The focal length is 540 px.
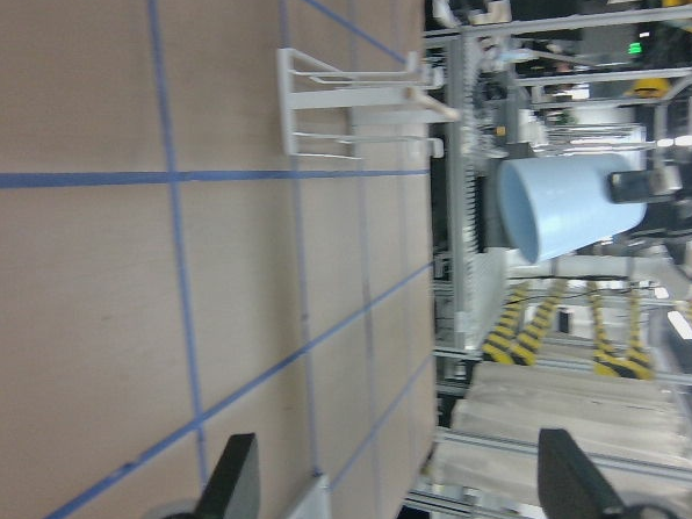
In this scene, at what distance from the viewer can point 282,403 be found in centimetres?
67.2

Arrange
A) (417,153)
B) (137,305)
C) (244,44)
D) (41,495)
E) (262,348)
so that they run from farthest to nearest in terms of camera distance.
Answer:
(417,153) → (262,348) → (244,44) → (137,305) → (41,495)

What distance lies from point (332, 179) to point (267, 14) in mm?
241

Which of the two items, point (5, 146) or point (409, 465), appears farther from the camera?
point (409, 465)

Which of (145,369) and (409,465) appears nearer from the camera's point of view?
(145,369)

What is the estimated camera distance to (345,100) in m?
0.663

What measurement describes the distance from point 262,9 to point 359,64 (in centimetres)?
26.4

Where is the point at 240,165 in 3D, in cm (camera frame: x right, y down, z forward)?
(-11.1, -9.9, 56.7)

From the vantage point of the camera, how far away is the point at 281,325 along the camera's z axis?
662 millimetres

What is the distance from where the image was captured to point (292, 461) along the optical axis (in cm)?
70.4

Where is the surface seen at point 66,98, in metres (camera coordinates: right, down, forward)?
(-0.197, -0.114, 0.380)

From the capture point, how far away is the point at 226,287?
1.832 ft

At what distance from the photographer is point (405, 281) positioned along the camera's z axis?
3.577 feet

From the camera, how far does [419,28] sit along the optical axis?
107.7cm

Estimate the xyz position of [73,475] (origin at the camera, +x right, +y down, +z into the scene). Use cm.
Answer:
(-20.2, 16.1, 40.4)

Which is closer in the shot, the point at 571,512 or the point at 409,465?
the point at 571,512

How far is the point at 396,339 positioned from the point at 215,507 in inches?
37.62

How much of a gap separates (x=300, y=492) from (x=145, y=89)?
547 mm

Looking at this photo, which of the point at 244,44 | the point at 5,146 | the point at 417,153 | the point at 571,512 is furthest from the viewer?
the point at 417,153

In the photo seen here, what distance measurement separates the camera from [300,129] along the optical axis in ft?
2.204

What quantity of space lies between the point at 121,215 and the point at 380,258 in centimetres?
57.7

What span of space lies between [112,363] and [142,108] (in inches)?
8.19

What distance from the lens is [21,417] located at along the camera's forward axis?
36.5 centimetres
